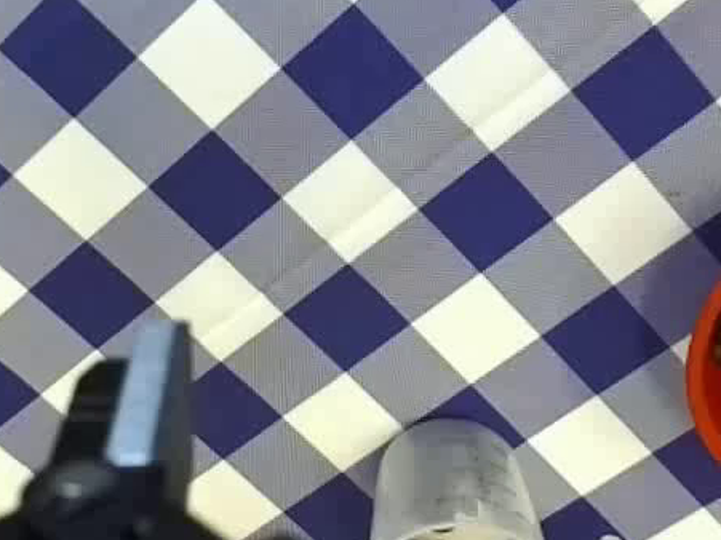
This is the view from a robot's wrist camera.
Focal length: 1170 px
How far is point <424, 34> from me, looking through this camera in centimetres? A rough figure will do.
47
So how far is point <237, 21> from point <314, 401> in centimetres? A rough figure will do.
19
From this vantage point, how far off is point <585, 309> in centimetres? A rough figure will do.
53
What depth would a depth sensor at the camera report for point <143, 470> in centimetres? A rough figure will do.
12
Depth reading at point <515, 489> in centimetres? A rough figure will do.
53
